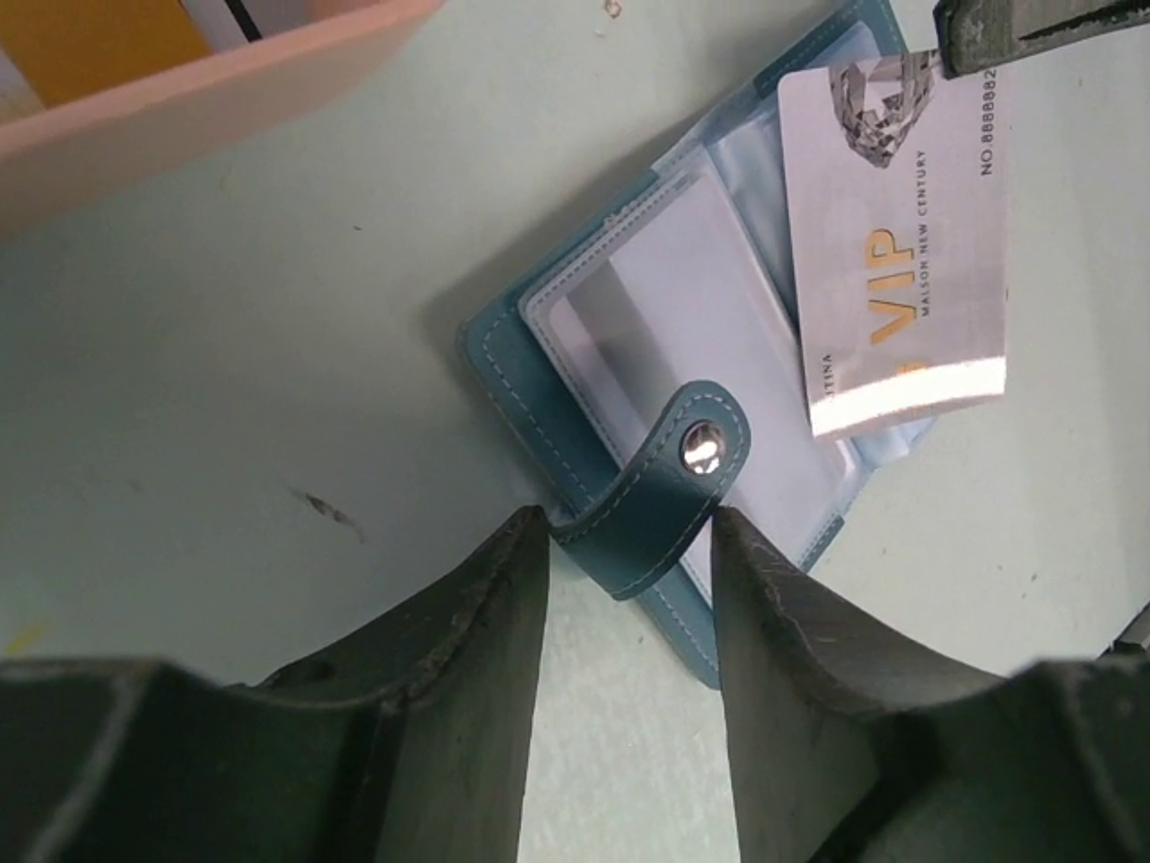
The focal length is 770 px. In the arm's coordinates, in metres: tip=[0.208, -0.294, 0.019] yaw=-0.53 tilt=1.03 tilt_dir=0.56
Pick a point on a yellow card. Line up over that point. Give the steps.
Yellow card: pixel (31, 45)
Where the gripper would land: (626, 526)
Error right in the picture ≈ -0.091 m
Error up in the picture ≈ 0.067 m
Picture right, in the arm's axes = (cos(yaw), sin(yaw)) = (cos(-0.53), sin(-0.53)) = (0.863, -0.506)
Picture up, in the arm's axes = (-sin(yaw), cos(yaw)) = (0.506, 0.863)
Move = error right * picture right + error up * picture up = -0.091 * (0.863, -0.506) + 0.067 * (0.506, 0.863) = (-0.045, 0.104) m
Target = tip + move = (0.208, -0.294) + (-0.045, 0.104) = (0.163, -0.190) m
Length of the move = sqrt((-0.045)^2 + 0.104^2) = 0.113 m
Lined up before the move (within 0.02 m)? 0.113 >= 0.02, so no
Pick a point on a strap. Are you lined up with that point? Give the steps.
Strap: pixel (660, 495)
Where the gripper would land: (626, 526)
Error right in the picture ≈ -0.003 m
Error up in the picture ≈ 0.007 m
Picture right, in the arm's axes = (cos(yaw), sin(yaw)) = (cos(-0.53), sin(-0.53)) = (0.863, -0.506)
Picture up, in the arm's axes = (-sin(yaw), cos(yaw)) = (0.506, 0.863)
Move = error right * picture right + error up * picture up = -0.003 * (0.863, -0.506) + 0.007 * (0.506, 0.863) = (0.001, 0.008) m
Target = tip + move = (0.208, -0.294) + (0.001, 0.008) = (0.209, -0.286) m
Length of the move = sqrt(0.001^2 + 0.008^2) = 0.008 m
Lined up (within 0.02 m)? 0.008 < 0.02, so yes
